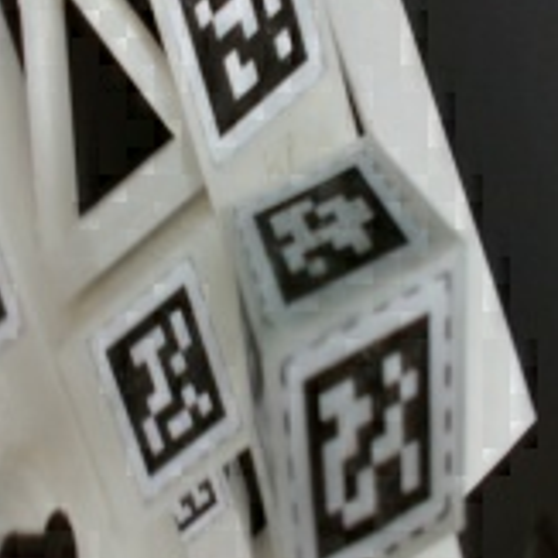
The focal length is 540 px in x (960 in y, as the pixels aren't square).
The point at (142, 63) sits 118 millimeters from the camera.
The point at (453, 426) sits 88 millimeters from the camera.
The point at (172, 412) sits 122 millimeters from the camera.
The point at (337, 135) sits 111 millimeters from the camera.
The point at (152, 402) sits 121 millimeters from the camera.
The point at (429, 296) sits 80 millimeters from the camera.
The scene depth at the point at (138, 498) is 125 millimeters.
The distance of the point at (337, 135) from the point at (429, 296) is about 37 millimeters.
